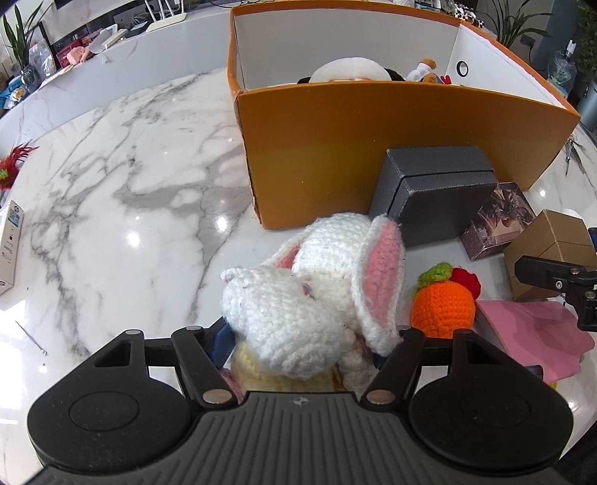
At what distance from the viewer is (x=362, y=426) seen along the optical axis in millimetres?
49

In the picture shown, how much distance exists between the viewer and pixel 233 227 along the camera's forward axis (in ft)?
0.684

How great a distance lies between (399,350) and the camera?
0.083 m

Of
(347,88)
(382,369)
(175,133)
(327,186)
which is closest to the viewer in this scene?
(382,369)

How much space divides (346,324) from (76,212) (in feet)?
0.962

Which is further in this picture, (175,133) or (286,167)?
(175,133)

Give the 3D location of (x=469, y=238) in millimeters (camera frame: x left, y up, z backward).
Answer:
(-131, 9, -187)

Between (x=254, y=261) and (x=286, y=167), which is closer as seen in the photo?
(x=286, y=167)

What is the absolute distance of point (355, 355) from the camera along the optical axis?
0.089m

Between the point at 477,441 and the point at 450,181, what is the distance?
134 mm

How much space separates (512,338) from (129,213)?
0.310 metres

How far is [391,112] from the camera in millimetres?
124

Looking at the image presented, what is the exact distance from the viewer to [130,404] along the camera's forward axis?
49 mm

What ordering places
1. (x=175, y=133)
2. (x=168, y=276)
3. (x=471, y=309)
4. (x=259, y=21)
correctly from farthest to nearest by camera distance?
(x=175, y=133), (x=259, y=21), (x=168, y=276), (x=471, y=309)

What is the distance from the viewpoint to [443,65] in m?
0.290

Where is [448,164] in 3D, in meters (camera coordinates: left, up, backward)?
(-0.087, 0.050, -0.141)

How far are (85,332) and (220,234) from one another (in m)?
0.142

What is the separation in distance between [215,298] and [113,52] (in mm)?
1428

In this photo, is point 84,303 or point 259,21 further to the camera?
point 259,21

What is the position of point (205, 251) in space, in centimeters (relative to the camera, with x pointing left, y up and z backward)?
(7.0, -0.2, -20.0)

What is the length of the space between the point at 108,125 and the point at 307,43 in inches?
11.26

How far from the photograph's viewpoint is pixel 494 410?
0.146ft

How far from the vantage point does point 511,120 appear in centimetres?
13.3
